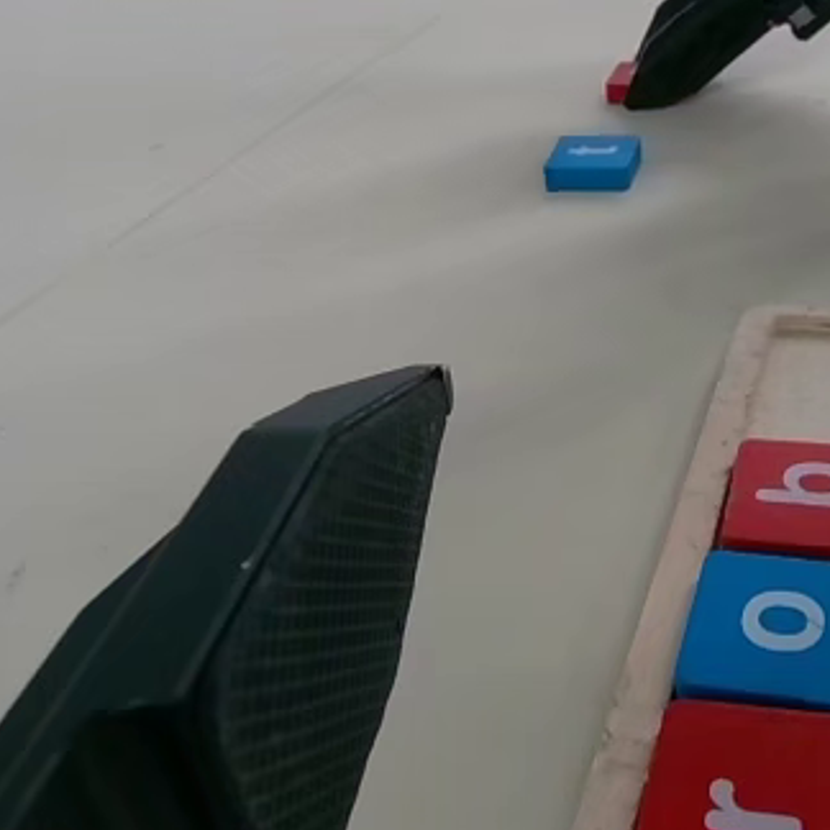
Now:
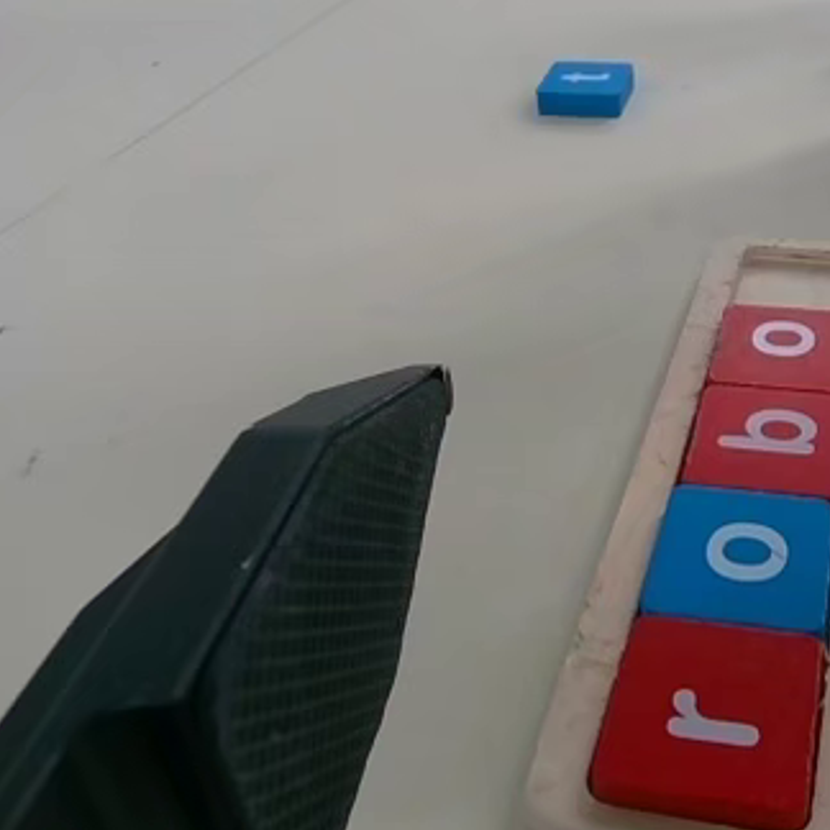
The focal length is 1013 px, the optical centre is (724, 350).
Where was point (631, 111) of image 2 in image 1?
[640, 184]
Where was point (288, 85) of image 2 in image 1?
[297, 164]
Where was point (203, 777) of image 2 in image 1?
on the gripper
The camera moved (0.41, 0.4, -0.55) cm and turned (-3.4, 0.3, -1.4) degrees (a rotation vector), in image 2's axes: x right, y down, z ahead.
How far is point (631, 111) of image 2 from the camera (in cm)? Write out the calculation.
Same point in image 1: (640, 184)
Lens distortion: small
Without the rotation = (640, 184) rotated by (3.4, -0.3, 1.4) degrees = (639, 119)
Disparity in x = 639 − 631 = 8 px, too small to triangulate
Depth by eye ≈ 35.2 cm
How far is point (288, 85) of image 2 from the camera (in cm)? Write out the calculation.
Same point in image 1: (297, 164)
Lens distortion: small
Without the rotation = (297, 164) rotated by (3.4, -0.3, 1.4) degrees = (291, 90)
Disparity in y = 90 − 85 = 5 px, too small to triangulate
Depth by eye ≈ 37.7 cm
